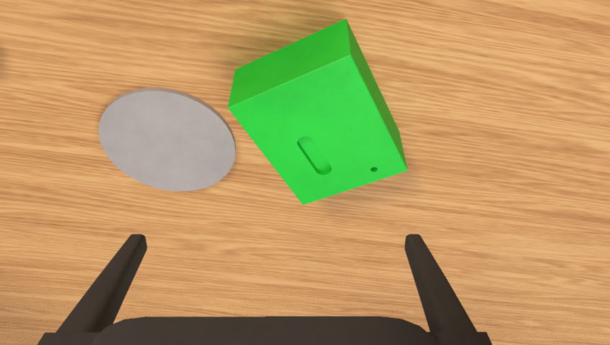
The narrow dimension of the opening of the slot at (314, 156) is 1 cm.
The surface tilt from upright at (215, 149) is 90°.
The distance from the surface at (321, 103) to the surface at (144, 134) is 14 cm.
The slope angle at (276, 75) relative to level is 90°.
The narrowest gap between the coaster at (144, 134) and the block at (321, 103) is 3 cm.
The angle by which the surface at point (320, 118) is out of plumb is 90°.
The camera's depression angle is 45°.
